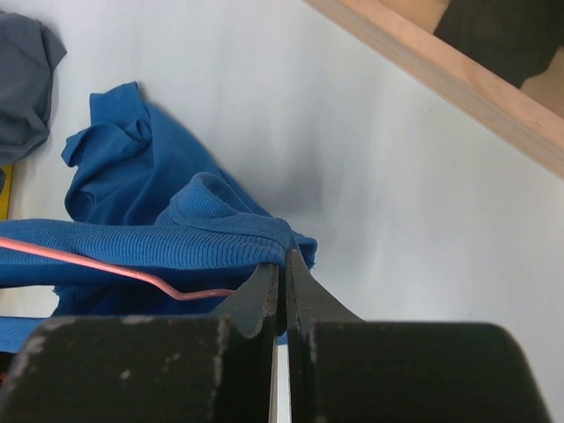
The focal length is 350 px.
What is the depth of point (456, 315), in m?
0.294
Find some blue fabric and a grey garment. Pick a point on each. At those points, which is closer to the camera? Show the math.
Blue fabric: at (153, 206), depth ≈ 33.4 cm
Grey garment: at (32, 52), depth ≈ 42.9 cm
Comparison: 33.4 < 42.9
Answer: blue fabric
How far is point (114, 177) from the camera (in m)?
0.381
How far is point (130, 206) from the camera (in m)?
0.330
